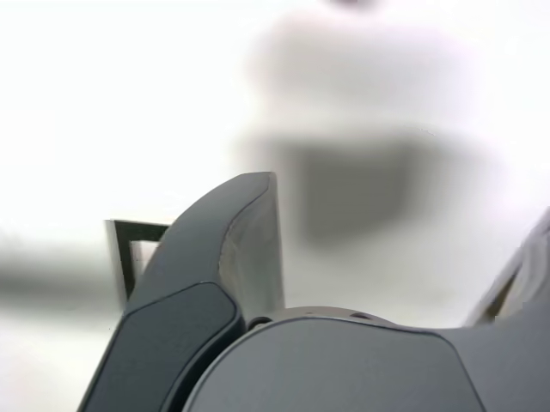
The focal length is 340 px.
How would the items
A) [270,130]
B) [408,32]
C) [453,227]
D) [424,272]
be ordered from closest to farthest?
[408,32] → [270,130] → [453,227] → [424,272]

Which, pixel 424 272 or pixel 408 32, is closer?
pixel 408 32

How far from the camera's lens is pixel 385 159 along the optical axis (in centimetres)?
22.4

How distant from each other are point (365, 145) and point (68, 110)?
18.7 centimetres

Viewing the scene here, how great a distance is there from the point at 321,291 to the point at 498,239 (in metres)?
0.148

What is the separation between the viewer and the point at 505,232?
0.860 ft

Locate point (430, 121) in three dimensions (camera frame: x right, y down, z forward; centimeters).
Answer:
(10.0, -5.3, 21.0)

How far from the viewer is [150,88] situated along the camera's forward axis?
197mm

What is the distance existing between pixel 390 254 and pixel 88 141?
0.237m

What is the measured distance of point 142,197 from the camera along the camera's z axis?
0.785 ft

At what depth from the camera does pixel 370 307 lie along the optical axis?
1.015 feet

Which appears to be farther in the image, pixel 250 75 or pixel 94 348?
pixel 94 348

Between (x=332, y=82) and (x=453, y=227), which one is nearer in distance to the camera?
(x=332, y=82)

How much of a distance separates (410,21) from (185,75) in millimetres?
127

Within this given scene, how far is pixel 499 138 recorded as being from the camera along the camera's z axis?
0.712 ft

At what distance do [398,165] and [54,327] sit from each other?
343mm

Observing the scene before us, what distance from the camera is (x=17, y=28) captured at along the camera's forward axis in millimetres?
178

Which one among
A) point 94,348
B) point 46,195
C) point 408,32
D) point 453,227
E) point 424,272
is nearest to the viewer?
point 408,32

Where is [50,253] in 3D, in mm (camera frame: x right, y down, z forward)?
(-179, 38, 268)

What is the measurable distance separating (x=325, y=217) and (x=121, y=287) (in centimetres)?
18.6

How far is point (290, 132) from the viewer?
213mm

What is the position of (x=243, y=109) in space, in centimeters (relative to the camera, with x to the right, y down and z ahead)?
(-1.8, -5.9, 20.4)

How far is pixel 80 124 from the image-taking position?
0.683 ft
